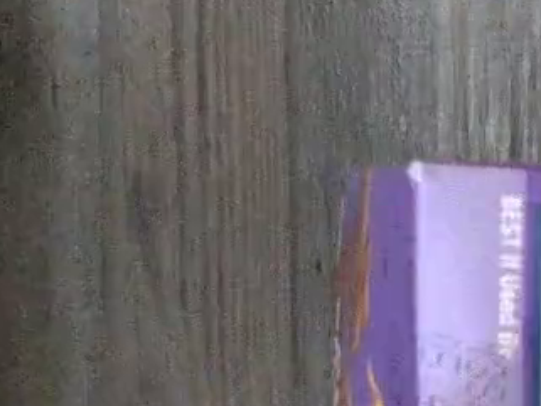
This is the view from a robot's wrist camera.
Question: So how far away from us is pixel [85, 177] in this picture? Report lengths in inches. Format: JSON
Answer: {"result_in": 21.9}

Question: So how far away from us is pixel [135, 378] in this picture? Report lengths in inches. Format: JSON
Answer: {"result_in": 22.0}

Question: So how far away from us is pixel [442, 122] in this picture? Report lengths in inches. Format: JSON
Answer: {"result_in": 21.9}

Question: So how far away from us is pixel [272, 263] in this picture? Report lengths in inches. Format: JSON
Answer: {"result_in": 22.0}

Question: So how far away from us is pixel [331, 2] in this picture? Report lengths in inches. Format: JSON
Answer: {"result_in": 21.8}

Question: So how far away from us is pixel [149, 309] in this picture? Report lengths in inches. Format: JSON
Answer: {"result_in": 22.0}

